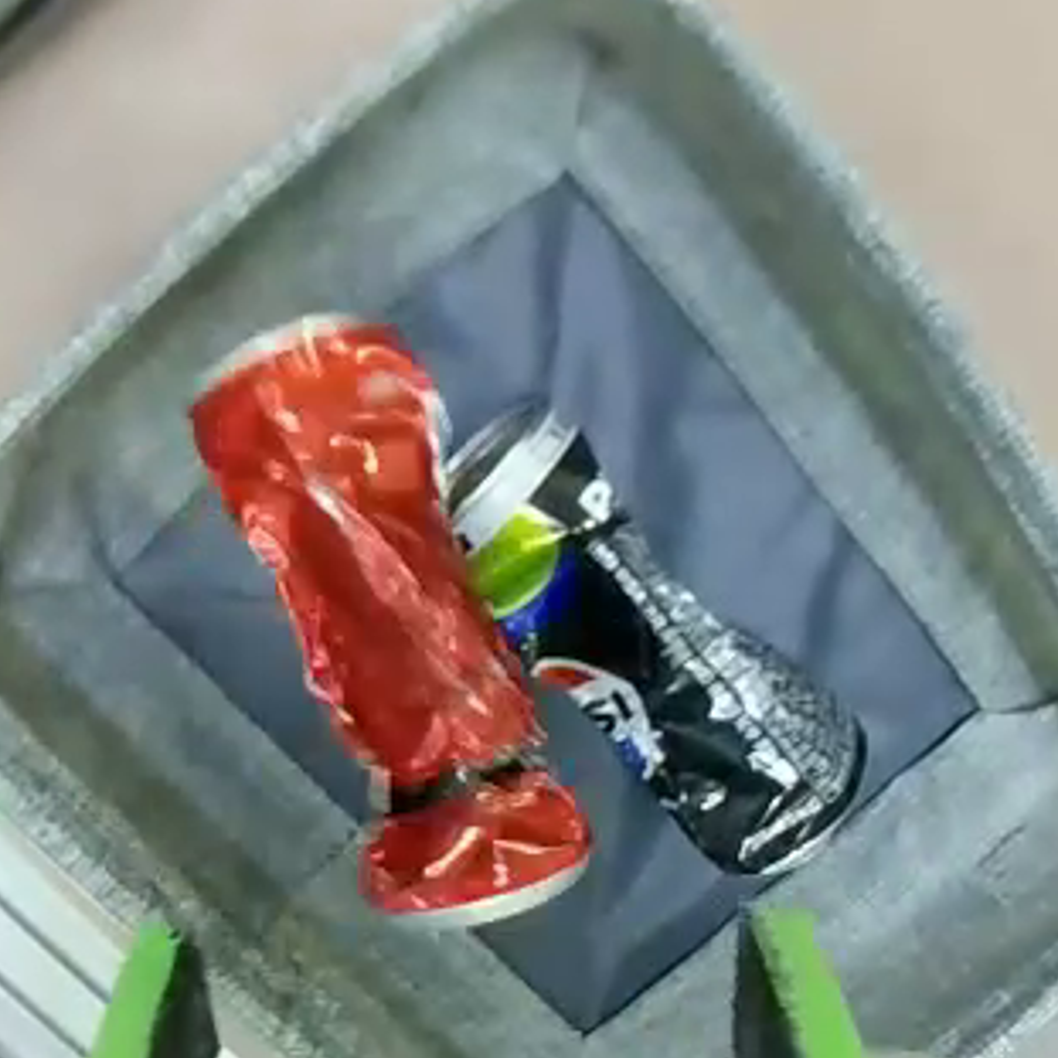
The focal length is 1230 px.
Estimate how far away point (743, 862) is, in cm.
30.8
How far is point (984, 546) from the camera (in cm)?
31.0
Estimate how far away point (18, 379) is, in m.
0.307
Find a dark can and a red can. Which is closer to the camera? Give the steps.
Dark can: at (729, 733), depth ~ 29.3 cm
Red can: at (321, 420), depth ~ 23.5 cm
Compare the depths: 23.5 < 29.3
Answer: red can
